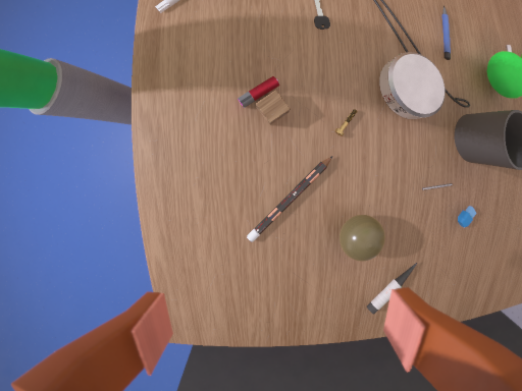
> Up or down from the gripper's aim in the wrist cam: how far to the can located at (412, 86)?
In the gripper's frame, the can located at (412, 86) sits relative to its pointing line, up or down, at 15.9 cm up.
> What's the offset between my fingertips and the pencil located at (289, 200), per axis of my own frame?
The end effector reaches the pencil located at (289, 200) with its fingertips after moving 1.5 cm to the right, 1.4 cm up and 22.0 cm forward.
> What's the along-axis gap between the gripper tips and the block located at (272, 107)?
The block located at (272, 107) lies ahead of the gripper tips, along the gripper axis, by 20.0 cm.
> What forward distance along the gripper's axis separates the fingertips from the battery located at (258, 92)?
Projected onto the approach axis, the distance from the fingertips to the battery located at (258, 92) comes to 21.2 cm.
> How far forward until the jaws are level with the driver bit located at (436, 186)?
The along-axis distance from the fingertips to the driver bit located at (436, 186) works out to 23.2 cm.
